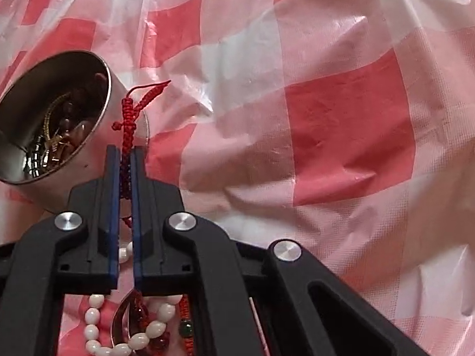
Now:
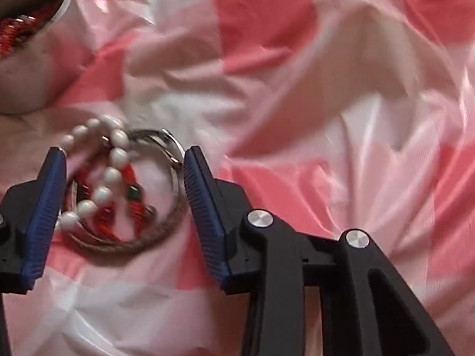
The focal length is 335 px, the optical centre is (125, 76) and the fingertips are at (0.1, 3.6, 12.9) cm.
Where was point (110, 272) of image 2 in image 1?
out of view
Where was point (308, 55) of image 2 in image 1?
[399, 188]
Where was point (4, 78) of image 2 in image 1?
[47, 189]
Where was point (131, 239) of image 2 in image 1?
out of view
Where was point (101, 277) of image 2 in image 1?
out of view
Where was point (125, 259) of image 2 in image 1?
out of view
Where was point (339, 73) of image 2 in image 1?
[430, 219]
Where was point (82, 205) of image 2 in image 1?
[134, 338]
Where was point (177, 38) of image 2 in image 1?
[241, 150]
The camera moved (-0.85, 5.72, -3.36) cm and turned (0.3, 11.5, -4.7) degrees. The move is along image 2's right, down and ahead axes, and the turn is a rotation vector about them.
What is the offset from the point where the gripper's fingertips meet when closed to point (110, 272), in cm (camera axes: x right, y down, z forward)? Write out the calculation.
In image 1: out of view, so can't triangulate
Depth by eye ≈ 12.0 cm
Right of the camera ≈ -0.6 cm
Down from the camera ≈ 8.0 cm
Offset = (right, down, depth) - fingertips = (-0.6, 8.0, 12.0) - (0.1, 3.6, 12.9) = (-0.7, 4.4, -0.9) cm
Between the fingers? no
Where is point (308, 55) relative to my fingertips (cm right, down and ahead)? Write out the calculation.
In image 1: (399, 188)
Lens distortion: too large to triangulate
Depth by eye ≈ 13.3 cm
Right of the camera ≈ 8.2 cm
Down from the camera ≈ -0.9 cm
Offset = (right, down, depth) - fingertips = (8.2, -0.9, 13.3) - (0.1, 3.6, 12.9) = (8.1, -4.5, 0.4) cm
Between the fingers? no
